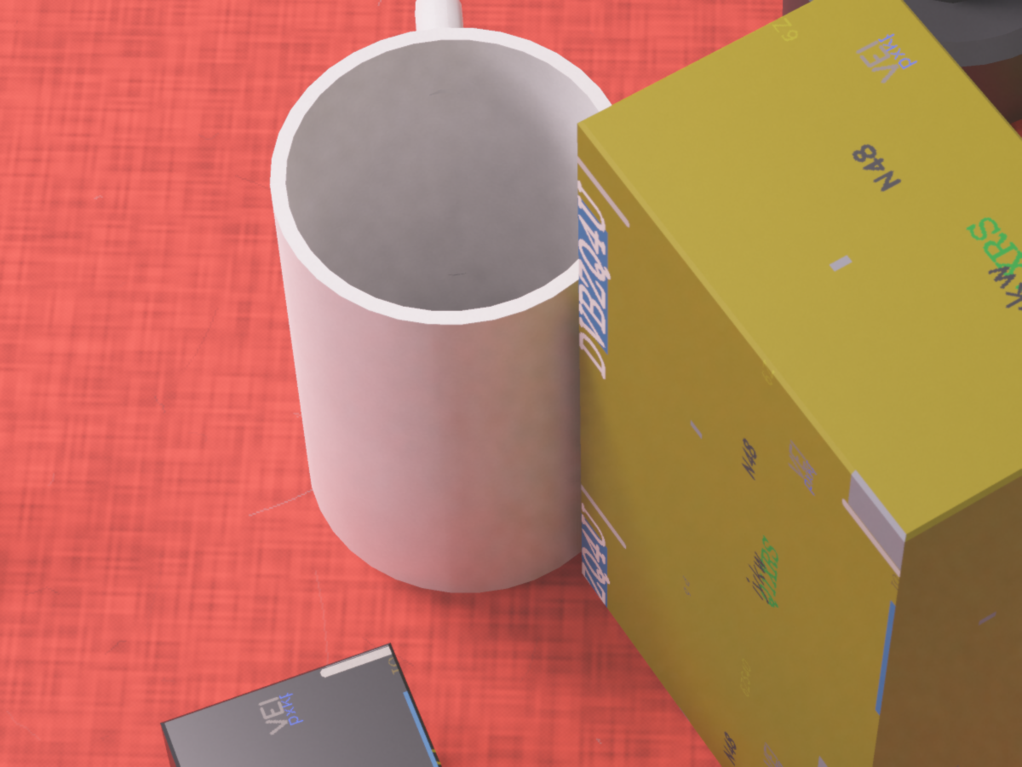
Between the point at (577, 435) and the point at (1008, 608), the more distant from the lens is the point at (577, 435).
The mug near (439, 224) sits 787 millimetres from the camera.
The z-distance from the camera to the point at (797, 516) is 642 millimetres.
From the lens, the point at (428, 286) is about 807 millimetres away.
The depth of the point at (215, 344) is 823 millimetres.
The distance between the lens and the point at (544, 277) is 796 millimetres.
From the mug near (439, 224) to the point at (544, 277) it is 27 millimetres.
